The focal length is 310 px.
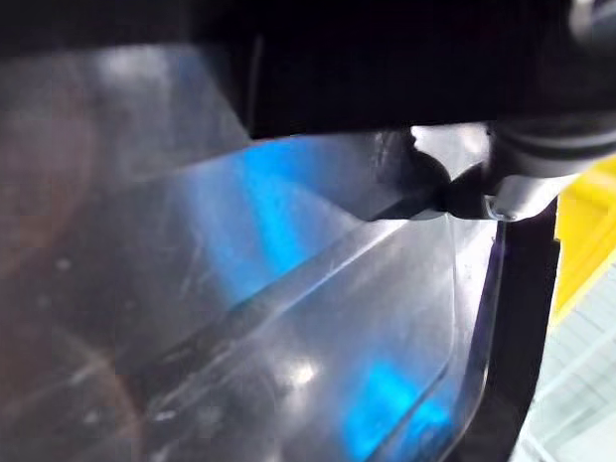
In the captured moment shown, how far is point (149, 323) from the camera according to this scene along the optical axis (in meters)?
0.08

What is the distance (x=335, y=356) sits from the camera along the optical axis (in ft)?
0.42

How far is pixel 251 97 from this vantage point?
0.211 feet

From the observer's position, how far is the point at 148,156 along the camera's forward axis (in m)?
0.07

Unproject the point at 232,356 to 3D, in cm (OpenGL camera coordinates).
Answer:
(-2.2, -3.8, -9.1)

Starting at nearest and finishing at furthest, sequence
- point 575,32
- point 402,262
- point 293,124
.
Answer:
point 575,32 → point 293,124 → point 402,262

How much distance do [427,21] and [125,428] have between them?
0.392ft

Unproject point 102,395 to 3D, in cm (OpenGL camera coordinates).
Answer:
(-5.3, -4.3, -7.9)

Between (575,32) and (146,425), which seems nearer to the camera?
(575,32)

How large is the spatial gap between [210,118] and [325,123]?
2.4 cm

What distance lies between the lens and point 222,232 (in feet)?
0.26

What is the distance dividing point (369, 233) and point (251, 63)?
0.07 meters

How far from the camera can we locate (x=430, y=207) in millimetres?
119

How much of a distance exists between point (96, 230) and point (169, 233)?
0.58 inches

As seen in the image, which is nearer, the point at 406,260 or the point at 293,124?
the point at 293,124

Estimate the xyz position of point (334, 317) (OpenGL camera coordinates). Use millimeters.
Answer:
(10, -34, -118)

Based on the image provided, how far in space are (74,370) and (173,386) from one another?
2.4 cm

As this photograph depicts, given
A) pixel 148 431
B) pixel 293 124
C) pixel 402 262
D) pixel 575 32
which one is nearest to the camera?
pixel 575 32

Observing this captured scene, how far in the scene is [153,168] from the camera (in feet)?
0.22

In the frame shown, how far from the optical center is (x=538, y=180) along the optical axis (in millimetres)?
77

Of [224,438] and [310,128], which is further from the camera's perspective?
[224,438]

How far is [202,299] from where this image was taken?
0.262ft

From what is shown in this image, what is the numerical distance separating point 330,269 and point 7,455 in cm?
10.1
